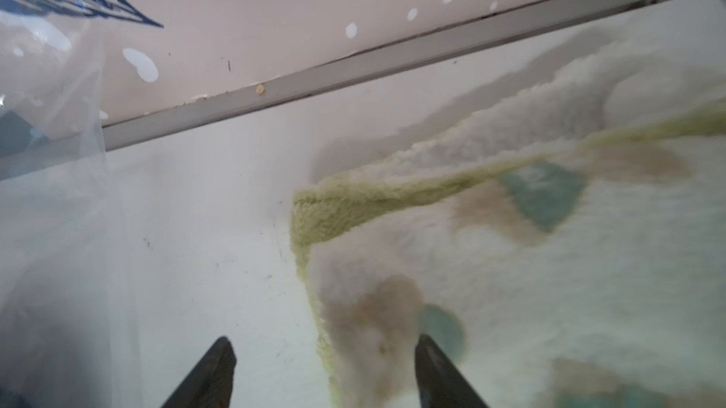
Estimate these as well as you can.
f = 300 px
How far should I advance the hand so its fingertips are level with the cream patterned cloth at (584,287)?
(A) 1.5 in
(B) 0.9 in
Answer: B
How far does the cream patterned cloth at (584,287) sit to either side of the jaws?
(A) 3.9 in to the left
(B) 3.9 in to the right
Answer: B
